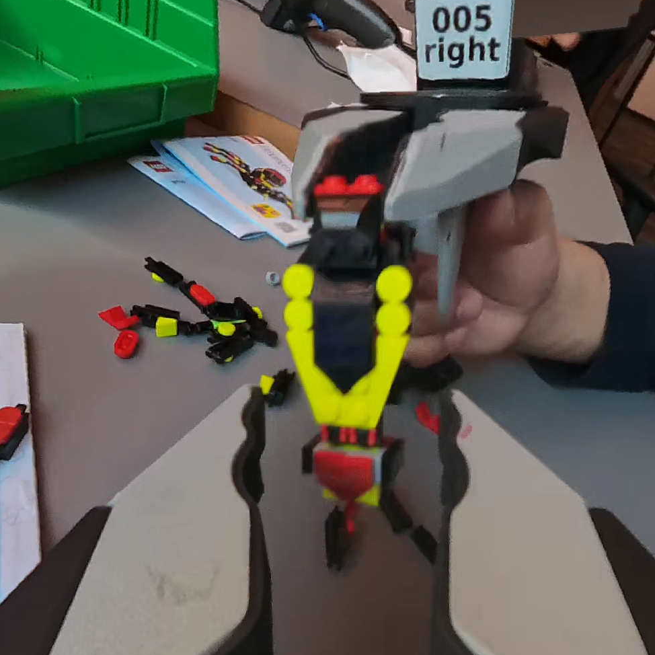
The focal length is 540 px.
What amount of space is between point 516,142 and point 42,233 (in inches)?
9.63

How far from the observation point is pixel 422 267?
23.3 cm

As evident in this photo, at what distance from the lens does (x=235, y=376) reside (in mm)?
260

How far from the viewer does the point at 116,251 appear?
313 millimetres

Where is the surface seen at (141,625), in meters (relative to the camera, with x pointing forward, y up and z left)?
(0.066, -0.040, 0.025)

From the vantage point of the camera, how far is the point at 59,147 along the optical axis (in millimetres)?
346

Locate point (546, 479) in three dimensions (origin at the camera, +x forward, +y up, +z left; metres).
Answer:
(0.092, -0.028, -0.040)

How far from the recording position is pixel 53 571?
0.250 feet

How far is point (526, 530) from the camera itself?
0.265 ft

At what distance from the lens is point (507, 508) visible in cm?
8.6

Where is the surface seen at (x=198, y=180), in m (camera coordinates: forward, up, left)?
(0.408, 0.092, 0.086)

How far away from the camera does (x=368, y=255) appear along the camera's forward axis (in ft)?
0.43

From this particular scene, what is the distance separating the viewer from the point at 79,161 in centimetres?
36.7

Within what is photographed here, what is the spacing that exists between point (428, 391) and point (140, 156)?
0.27 m
